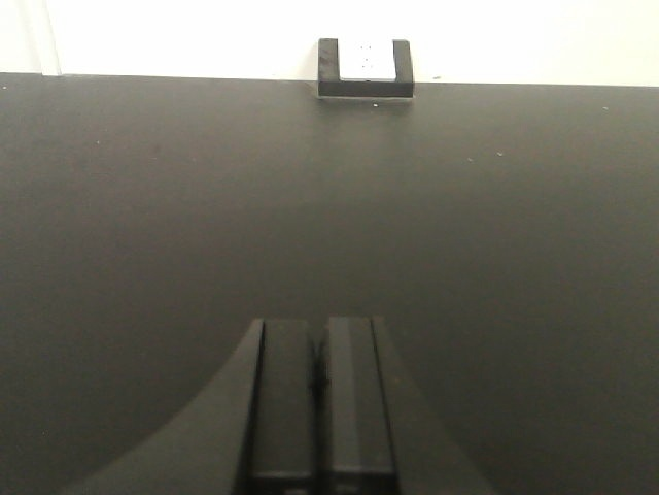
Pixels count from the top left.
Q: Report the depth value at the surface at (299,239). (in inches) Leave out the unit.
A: 17.1
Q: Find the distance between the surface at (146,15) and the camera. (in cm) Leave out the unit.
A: 79.5
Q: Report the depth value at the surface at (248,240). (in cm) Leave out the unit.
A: 43.1
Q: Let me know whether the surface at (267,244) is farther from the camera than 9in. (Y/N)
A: Y.
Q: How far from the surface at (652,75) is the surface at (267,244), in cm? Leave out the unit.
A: 79.6
